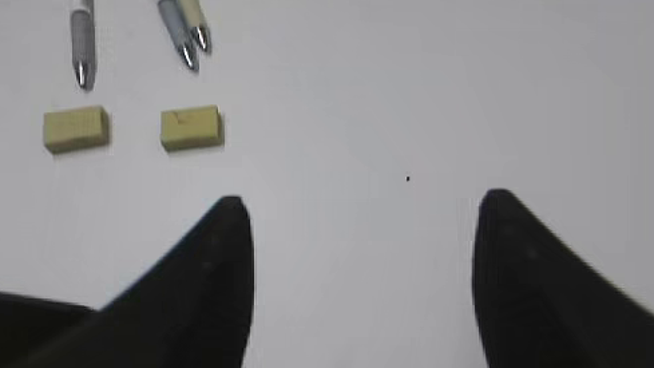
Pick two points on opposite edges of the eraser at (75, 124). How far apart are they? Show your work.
True size: about 2.2 cm
Edges: (74, 110), (79, 149)
Size in the image = sqrt((79 - 74)^2 + (149 - 110)^2) = 39 px
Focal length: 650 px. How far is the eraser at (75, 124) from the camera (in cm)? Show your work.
Distance from the camera = focal length * true size / size in the image = 650 * 2.2 / 39 = 36.7 cm
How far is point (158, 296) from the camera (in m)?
0.083
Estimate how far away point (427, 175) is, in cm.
36.2
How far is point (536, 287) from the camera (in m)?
0.088
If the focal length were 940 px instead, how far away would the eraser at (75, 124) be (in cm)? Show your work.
Distance from the camera = focal length * true size / size in the image = 940 * 2.2 / 39 = 53.0 cm
